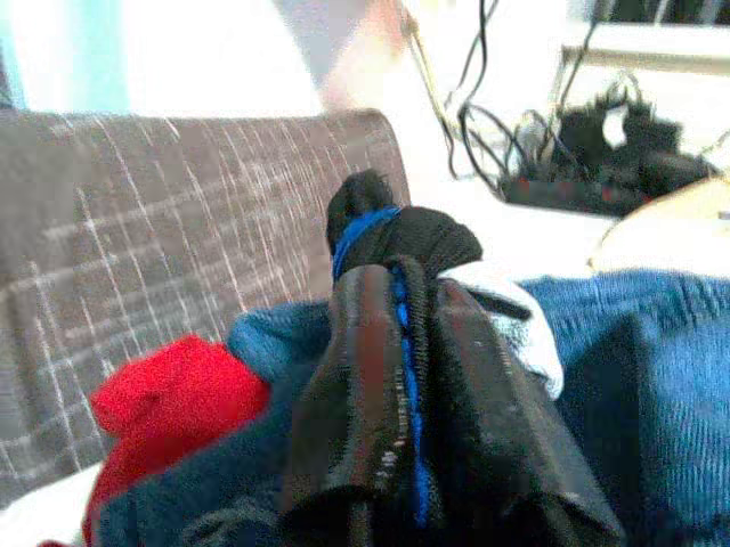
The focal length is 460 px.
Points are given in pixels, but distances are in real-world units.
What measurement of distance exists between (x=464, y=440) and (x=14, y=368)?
22.0 cm

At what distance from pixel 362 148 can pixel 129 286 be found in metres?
0.242

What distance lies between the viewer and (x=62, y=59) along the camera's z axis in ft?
1.012

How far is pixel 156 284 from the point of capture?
25.4 centimetres

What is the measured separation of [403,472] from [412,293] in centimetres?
3.4

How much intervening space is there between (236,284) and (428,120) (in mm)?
328

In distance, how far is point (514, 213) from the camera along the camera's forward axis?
1.770ft

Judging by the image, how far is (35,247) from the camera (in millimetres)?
210

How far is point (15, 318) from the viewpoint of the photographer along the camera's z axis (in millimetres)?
202

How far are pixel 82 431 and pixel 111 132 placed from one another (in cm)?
15.3

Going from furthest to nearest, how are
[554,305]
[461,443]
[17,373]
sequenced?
[17,373], [554,305], [461,443]

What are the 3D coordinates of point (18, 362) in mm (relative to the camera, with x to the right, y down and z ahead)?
(-152, 42, 202)

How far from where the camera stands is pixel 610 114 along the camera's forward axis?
65.8 cm

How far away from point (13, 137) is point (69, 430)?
13.9 centimetres

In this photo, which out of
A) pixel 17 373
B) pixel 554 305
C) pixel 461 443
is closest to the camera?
pixel 461 443

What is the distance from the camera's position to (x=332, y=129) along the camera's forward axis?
0.398 metres

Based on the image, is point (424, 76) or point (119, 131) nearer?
point (119, 131)

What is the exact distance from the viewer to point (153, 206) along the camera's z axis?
0.836ft

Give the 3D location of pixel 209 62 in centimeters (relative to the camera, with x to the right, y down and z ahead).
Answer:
(-11.1, -14.5, 32.5)

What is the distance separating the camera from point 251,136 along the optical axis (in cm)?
31.7

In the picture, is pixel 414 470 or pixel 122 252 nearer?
pixel 414 470

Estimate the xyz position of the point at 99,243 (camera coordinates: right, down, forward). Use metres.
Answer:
(-0.134, -0.012, 0.232)

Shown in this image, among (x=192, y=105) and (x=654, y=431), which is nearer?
(x=654, y=431)
